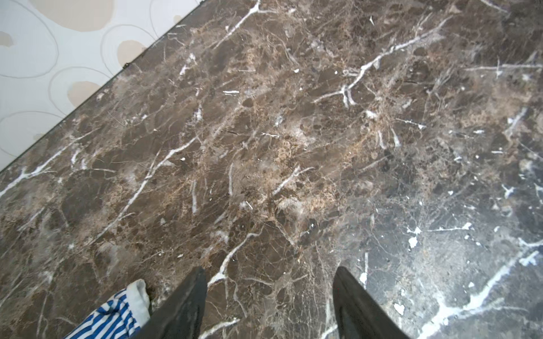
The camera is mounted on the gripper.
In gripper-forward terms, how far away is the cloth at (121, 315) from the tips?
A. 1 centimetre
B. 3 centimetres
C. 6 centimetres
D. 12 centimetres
C
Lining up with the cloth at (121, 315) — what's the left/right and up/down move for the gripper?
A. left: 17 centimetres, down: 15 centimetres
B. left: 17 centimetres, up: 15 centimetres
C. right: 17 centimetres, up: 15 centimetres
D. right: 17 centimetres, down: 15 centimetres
A
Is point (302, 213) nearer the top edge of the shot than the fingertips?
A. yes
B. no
A
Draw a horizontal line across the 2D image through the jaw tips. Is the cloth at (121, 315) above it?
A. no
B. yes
A
